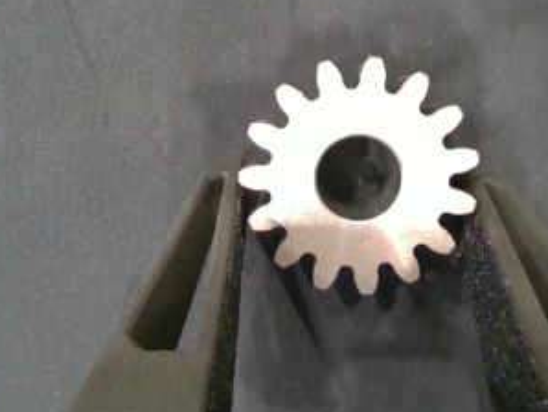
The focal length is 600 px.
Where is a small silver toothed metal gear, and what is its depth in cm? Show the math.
Position in the image: (359, 111)
Edge pixels: (276, 94), (430, 248)
Size in the image = sqrt((430 - 276)^2 + (248 - 94)^2) = 218 px
Actual size ≈ 4.1 cm
Depth = focal length * actual size / size in the image = 600 * 4.1 / 218 = 11.3 cm
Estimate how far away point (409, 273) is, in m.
0.114
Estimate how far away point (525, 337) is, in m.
0.080
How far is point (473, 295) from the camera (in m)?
0.112
